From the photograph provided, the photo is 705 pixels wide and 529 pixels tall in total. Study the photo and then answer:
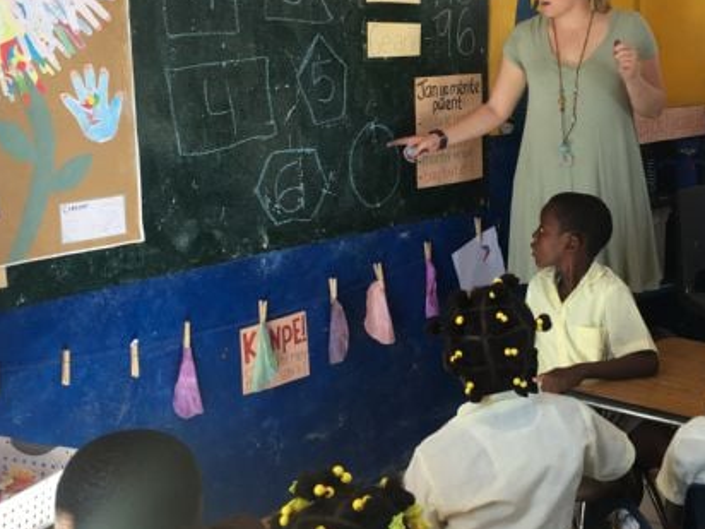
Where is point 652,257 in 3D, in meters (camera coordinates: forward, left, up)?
(3.55, -1.00, 0.02)

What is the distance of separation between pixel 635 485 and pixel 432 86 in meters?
1.61

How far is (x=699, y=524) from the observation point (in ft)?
6.56

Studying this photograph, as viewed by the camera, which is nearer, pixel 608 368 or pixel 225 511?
pixel 608 368

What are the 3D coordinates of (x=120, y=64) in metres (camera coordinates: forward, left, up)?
(2.86, 0.60, 0.52)

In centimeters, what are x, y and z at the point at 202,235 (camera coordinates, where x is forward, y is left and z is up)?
(312, 42, 9)

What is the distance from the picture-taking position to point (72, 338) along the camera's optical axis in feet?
9.46

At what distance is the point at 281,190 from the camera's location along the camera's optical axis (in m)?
3.30

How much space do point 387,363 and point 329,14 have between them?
3.99 feet

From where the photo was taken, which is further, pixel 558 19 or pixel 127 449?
pixel 558 19

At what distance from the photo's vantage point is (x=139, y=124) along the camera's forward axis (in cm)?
292

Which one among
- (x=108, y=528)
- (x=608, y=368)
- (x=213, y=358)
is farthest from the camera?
(x=213, y=358)

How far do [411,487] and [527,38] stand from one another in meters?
2.00

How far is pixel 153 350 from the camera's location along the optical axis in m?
3.07

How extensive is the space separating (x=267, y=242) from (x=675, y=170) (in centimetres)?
203

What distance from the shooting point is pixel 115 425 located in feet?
9.84

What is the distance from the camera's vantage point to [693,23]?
14.9 ft

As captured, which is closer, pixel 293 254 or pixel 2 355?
pixel 2 355

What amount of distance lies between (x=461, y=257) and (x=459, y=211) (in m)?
0.17

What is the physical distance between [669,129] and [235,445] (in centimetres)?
222

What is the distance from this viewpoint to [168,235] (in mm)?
3038

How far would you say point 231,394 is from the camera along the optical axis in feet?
10.8

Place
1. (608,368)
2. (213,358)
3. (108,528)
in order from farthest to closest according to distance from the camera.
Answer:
(213,358) > (608,368) > (108,528)
